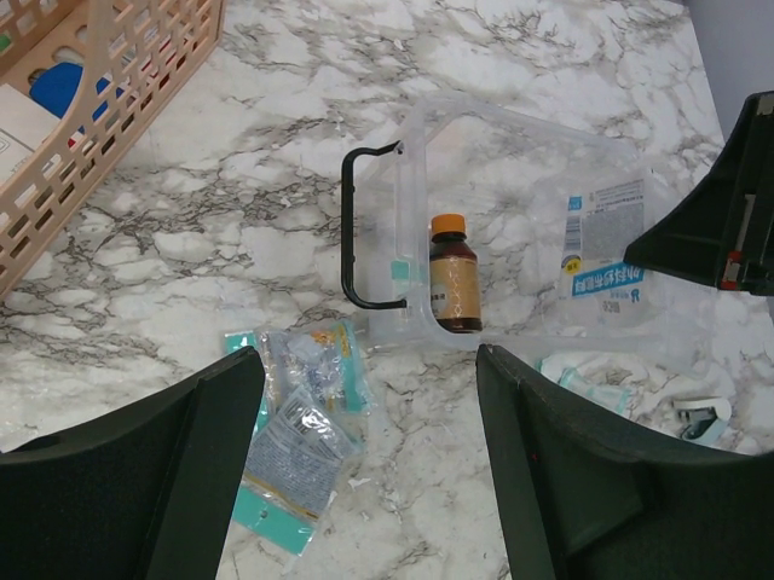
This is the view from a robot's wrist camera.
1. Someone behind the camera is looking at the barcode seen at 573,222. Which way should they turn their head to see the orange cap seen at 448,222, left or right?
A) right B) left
B
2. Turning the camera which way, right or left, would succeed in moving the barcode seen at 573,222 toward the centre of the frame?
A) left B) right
B
